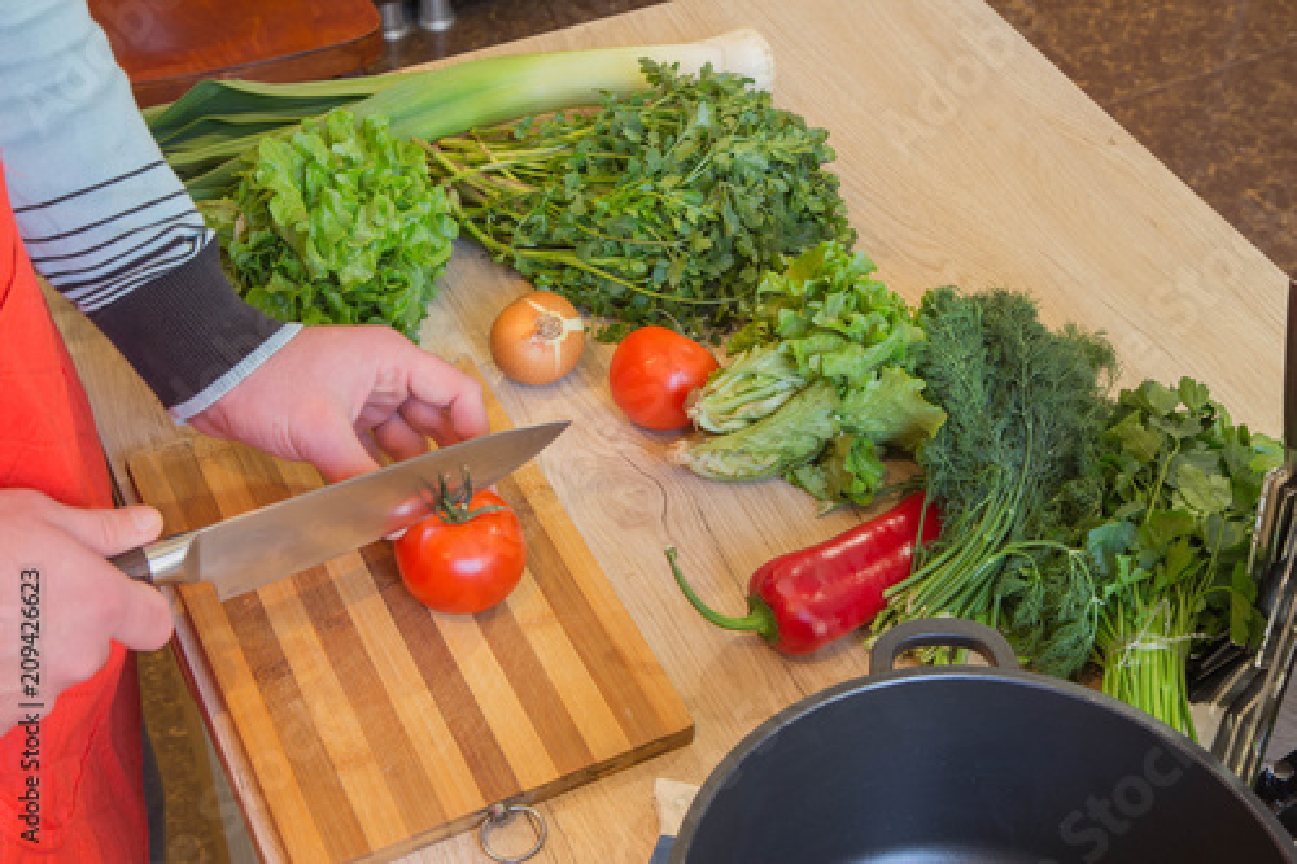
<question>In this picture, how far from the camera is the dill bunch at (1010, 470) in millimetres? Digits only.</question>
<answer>1076</answer>
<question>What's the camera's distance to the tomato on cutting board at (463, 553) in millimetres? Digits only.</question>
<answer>1045</answer>
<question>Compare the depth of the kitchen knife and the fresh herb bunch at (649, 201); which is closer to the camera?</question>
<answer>kitchen knife</answer>
